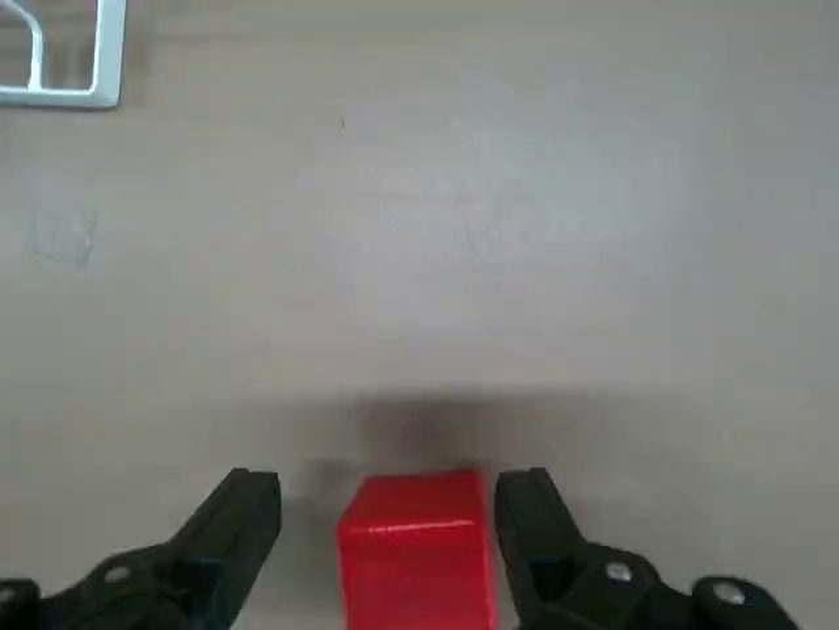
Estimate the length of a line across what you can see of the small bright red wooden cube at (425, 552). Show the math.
Actual span ≈ 4.6 cm
Opposite edges: (336, 558), (491, 548)
Span in the image = √((491 − 336)² + (558 − 548)²) = 155 px
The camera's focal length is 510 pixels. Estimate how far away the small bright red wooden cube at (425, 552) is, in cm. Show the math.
Depth = focal length × actual span / span in the image = 510 × 4.6 / 155 = 15.1 cm
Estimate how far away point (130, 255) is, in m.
0.215
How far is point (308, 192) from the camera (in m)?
0.209
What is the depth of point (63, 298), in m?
0.217
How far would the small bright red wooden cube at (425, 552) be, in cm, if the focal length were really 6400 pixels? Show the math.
Depth = focal length × actual span / span in the image = 6400 × 4.6 / 155 = 189.9 cm
